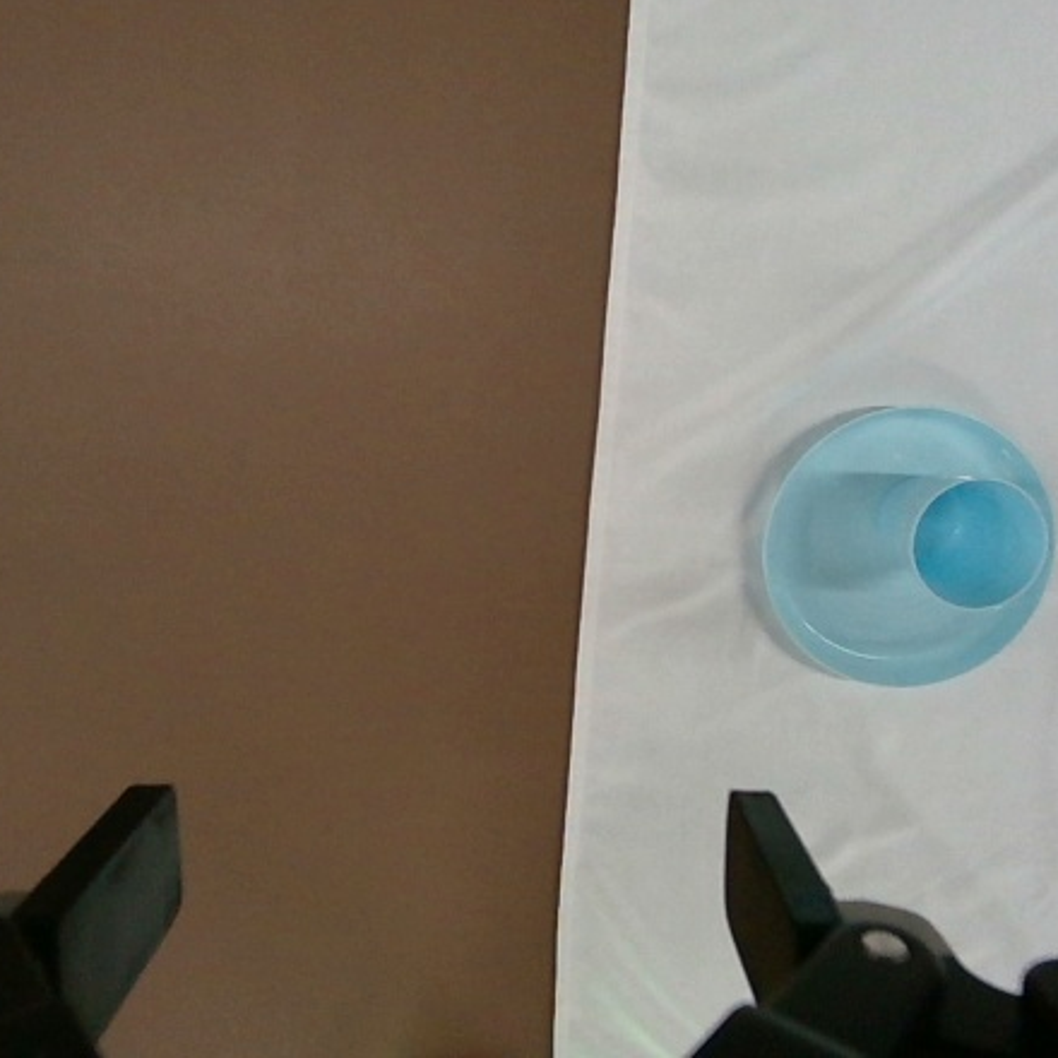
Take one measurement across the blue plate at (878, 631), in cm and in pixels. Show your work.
Real size ≈ 18.2 cm
Opposite edges: (906, 409), (906, 684)
Size in the image = 684 − 409 = 275 px
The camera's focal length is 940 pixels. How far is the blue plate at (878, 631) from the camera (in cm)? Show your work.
Depth = focal length × real size ÷ size in the image = 940 × 18.2 ÷ 275 = 62.2 cm
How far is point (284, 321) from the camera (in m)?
0.606
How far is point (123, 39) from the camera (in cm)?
58.1
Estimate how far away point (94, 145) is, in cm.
59.3
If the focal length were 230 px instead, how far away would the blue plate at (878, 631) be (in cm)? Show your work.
Depth = focal length × real size ÷ size in the image = 230 × 18.2 ÷ 275 = 15.2 cm
